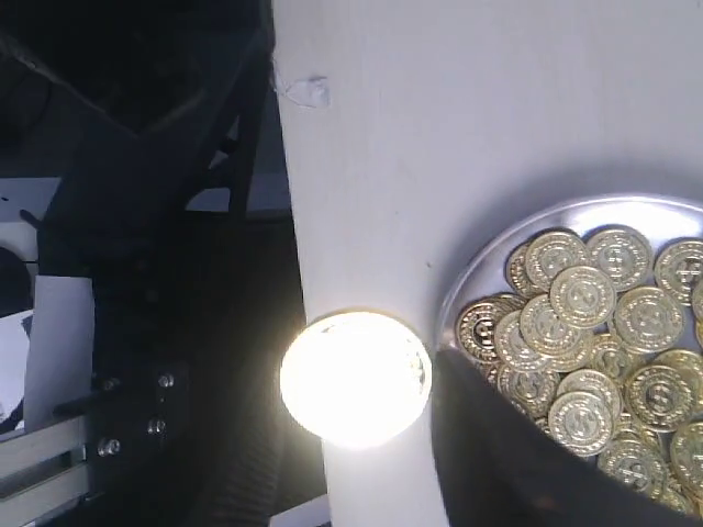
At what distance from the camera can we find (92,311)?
1.208 feet

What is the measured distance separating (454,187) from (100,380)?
25.7cm

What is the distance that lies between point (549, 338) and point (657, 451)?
7.8 cm

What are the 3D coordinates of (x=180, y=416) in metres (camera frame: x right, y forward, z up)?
(-0.107, 0.345, -0.110)

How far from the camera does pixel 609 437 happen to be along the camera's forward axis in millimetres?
298

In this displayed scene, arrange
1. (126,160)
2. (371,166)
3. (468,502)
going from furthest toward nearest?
(126,160), (371,166), (468,502)

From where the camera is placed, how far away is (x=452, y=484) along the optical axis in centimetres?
10.1

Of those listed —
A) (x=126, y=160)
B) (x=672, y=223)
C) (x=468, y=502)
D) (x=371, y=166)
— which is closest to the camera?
(x=468, y=502)

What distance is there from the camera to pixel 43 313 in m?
0.288

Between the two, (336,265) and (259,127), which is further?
(259,127)

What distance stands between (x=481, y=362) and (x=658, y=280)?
10.6 centimetres

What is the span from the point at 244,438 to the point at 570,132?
0.972 feet

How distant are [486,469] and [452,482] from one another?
0.024 metres

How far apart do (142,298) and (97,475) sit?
6.26 inches

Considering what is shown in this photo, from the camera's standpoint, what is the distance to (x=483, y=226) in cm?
33.3

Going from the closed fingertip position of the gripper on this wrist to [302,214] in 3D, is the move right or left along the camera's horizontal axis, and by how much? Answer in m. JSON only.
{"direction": "left", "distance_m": 0.033}

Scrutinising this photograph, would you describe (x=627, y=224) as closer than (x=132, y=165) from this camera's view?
Yes

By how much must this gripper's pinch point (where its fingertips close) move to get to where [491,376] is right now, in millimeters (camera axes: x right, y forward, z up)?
(81, 196, -44)

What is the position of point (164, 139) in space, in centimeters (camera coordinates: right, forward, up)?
(-13.9, 40.8, 7.7)

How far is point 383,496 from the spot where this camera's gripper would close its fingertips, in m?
0.250

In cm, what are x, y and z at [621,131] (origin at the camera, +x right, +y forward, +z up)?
(15.7, 31.6, 6.4)

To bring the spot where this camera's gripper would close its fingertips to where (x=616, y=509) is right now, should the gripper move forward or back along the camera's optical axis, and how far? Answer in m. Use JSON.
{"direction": "back", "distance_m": 0.058}

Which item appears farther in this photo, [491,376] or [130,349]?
[130,349]

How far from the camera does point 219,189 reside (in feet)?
1.515

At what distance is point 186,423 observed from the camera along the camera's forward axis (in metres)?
0.345

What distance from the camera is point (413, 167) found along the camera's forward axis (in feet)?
1.142

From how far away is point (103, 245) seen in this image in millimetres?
473
